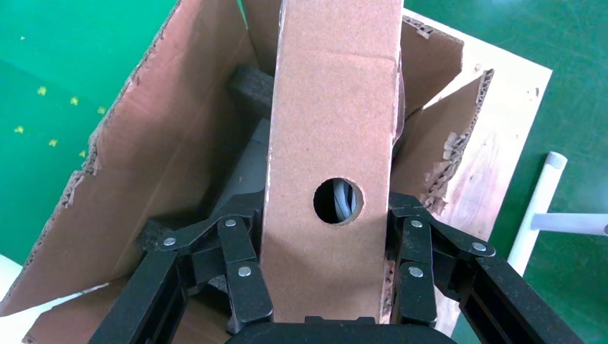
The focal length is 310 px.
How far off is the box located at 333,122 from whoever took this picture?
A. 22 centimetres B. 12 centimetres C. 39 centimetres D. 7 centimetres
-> B
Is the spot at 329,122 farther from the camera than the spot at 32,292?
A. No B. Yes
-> A
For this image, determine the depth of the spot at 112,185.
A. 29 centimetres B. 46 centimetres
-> A
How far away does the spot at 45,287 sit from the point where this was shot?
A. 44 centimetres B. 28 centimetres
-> B
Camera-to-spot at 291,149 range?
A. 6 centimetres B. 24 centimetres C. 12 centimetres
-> C
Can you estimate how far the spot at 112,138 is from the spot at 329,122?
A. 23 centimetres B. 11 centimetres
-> A
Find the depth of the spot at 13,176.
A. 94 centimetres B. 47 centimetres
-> B
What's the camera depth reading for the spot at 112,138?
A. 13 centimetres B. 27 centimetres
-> B
